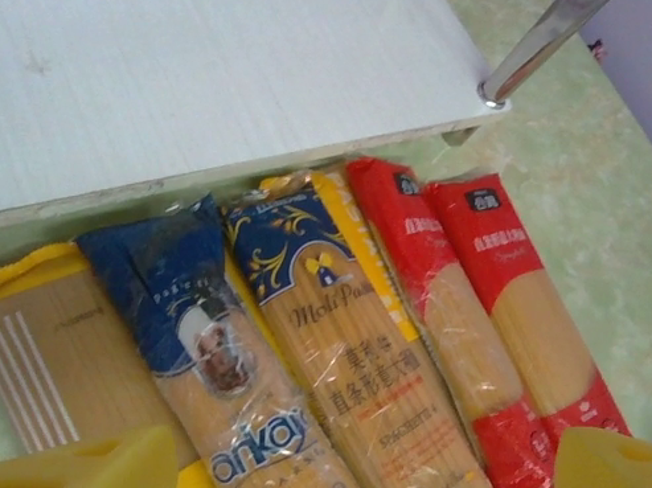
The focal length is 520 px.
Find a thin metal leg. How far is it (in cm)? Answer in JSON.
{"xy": [571, 7], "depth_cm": 38.4}
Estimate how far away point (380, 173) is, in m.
0.404
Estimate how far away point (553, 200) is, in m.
0.555
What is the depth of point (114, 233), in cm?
29.5
